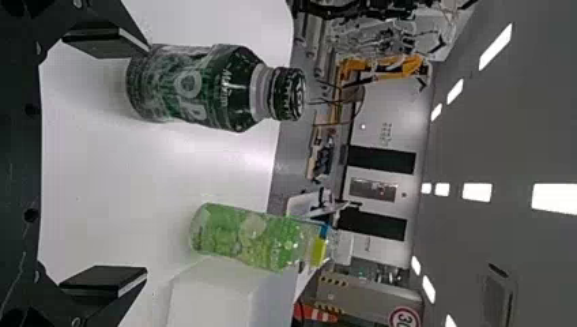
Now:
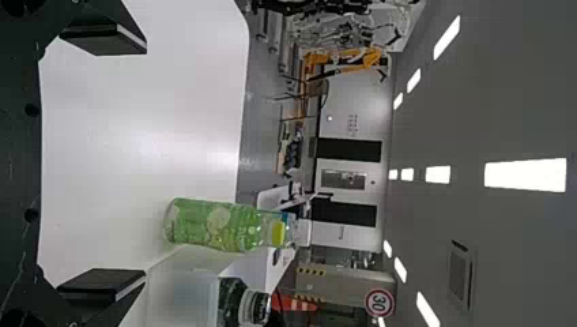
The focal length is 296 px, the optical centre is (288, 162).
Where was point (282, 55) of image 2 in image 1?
[319, 59]
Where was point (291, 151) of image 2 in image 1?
[322, 157]
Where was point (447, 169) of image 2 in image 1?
[487, 187]
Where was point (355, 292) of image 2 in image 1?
[379, 307]
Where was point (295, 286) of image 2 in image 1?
[317, 295]
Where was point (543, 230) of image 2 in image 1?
out of view
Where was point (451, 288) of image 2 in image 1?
[485, 315]
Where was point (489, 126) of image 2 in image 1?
[540, 143]
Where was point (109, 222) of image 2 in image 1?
[131, 226]
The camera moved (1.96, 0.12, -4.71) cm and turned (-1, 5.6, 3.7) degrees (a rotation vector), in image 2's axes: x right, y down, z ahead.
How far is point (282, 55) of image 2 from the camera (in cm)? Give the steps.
Same point in image 1: (319, 59)
Lens distortion: small
Corrected for the turn = (319, 59) rotated by (1, -5.6, -3.7) degrees = (283, 53)
Disparity in y = 53 - 55 = -2 px, too small to triangulate
Depth by eye ≈ 435.5 cm
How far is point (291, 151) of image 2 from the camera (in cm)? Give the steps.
Same point in image 1: (322, 157)
Lens distortion: small
Corrected for the turn = (322, 157) rotated by (1, -5.6, -3.7) degrees = (292, 151)
Disparity in x = 292 - 291 = 1 px, too small to triangulate
Depth by eye ≈ 557.5 cm
